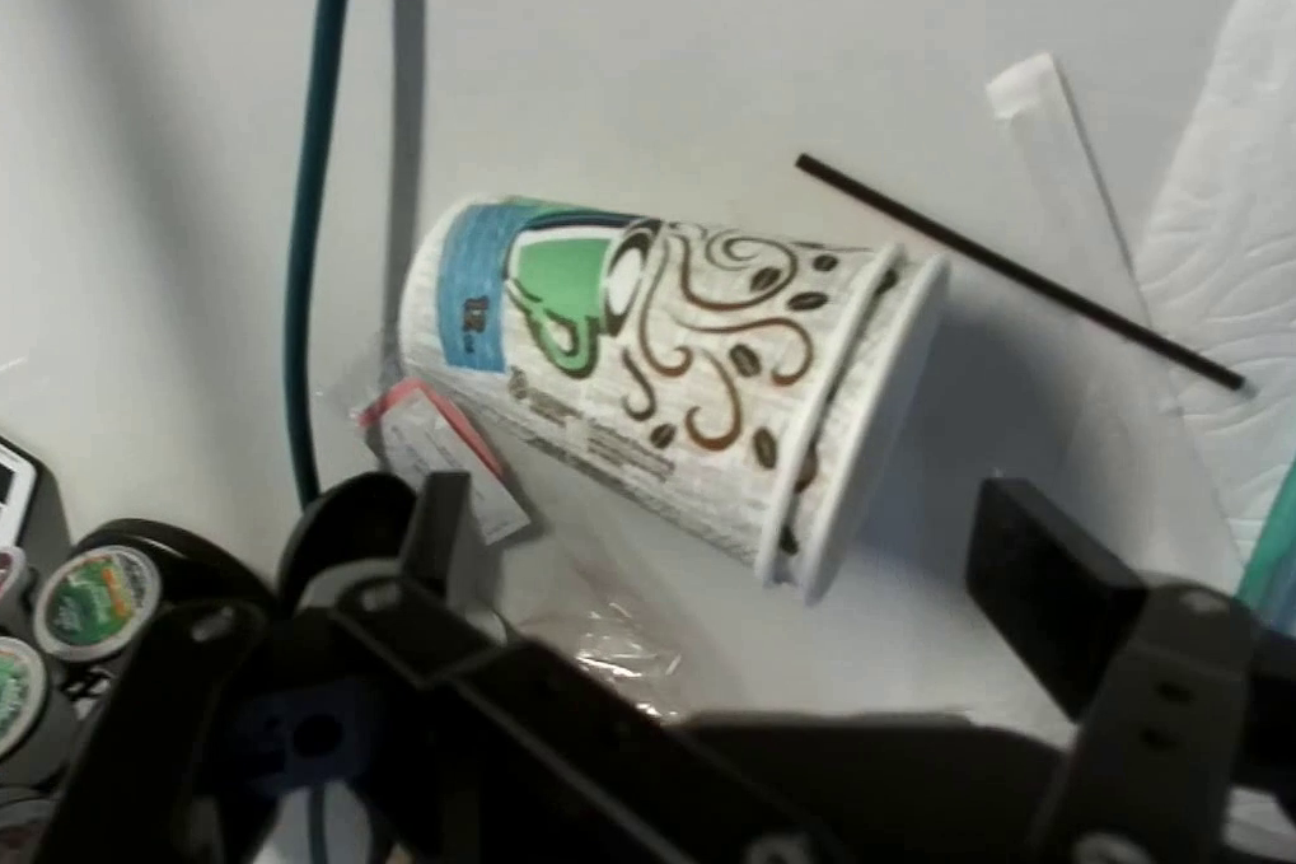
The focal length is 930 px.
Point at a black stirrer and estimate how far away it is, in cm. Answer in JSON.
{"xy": [1020, 272], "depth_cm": 23.3}
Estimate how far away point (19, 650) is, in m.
0.350
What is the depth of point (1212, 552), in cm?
24.6
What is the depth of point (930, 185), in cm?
23.4
